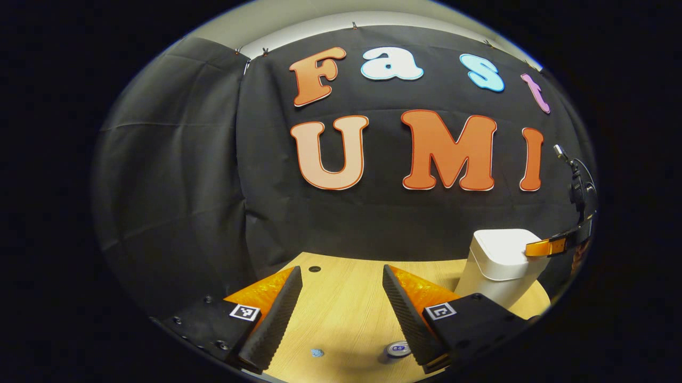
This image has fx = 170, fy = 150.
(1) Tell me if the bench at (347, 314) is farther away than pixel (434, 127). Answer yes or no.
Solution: No.
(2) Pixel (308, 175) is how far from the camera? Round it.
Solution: 66 cm.
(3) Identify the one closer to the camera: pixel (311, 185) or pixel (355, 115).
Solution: Pixel (355, 115).
